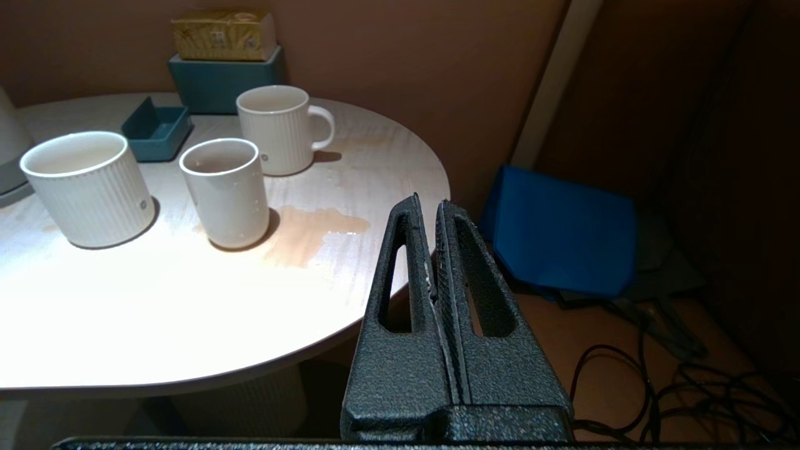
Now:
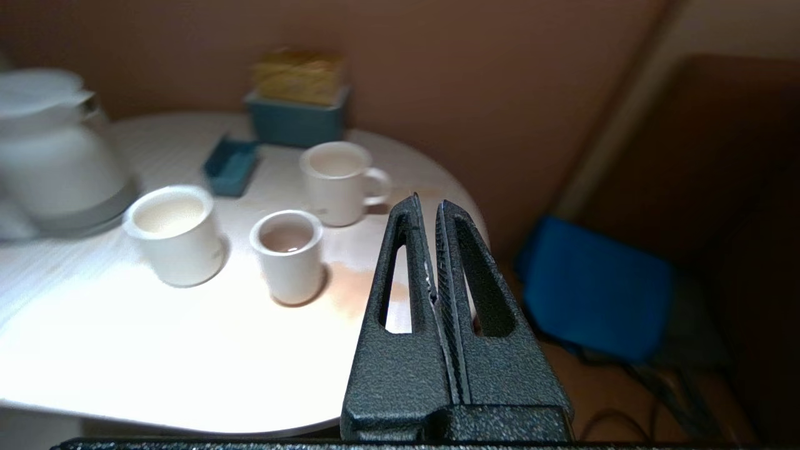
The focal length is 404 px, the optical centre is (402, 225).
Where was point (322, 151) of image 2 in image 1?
[258, 92]
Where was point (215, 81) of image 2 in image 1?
[135, 56]
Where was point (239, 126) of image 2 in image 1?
[166, 99]
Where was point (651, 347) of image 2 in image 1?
[626, 279]
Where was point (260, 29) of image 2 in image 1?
out of view
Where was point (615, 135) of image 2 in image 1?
[559, 73]
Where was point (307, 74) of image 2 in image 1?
[233, 24]
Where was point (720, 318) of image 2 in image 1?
[686, 243]
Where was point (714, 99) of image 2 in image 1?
[647, 17]
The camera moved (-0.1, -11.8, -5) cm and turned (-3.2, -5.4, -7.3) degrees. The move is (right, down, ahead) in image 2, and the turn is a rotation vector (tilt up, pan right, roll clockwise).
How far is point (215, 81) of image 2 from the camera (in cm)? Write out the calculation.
Match in image 1: (135, 56)
Lens distortion: small
With the camera's turn undone = (135, 56) rotated by (3.2, 5.4, 7.3) degrees = (204, 9)
Parallax in y = 9 - 81 = -72 px
Pixels from centre = 9 - 225 = -216 px
Depth = (focal length * move down - pixels from centre * move ahead) / parallax = (404 * (-11.8) - (-216) * (-5)) / (-72) = (-4767.2 - 1080) / (-72) = -5847.2 / (-72) = 81.2 cm
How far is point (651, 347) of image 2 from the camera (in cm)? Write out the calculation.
Match in image 1: (626, 279)
Lens distortion: small
With the camera's turn undone = (626, 279) rotated by (3.2, 5.4, 7.3) degrees = (669, 291)
Parallax in y = 291 - 347 = -56 px
Pixels from centre = 291 - 225 = 66 px
Depth = (focal length * move down - pixels from centre * move ahead) / parallax = (404 * (-11.8) - 66 * (-5)) / (-56) = (-4767.2 - (-330)) / (-56) = -4437.2 / (-56) = 79.2 cm
